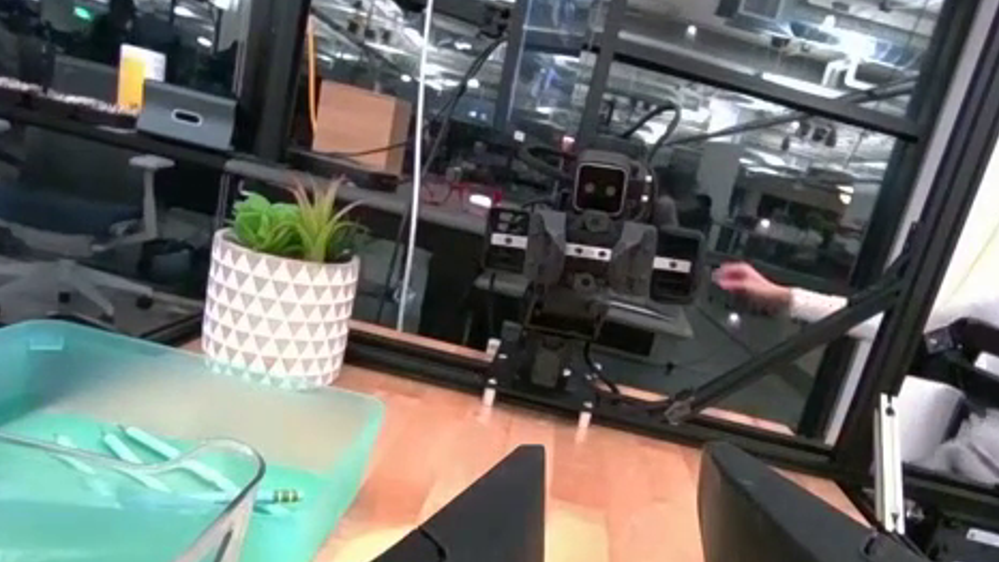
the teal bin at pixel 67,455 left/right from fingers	239 mm to the left
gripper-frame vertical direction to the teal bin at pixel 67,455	down
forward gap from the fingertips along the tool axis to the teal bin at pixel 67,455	185 mm
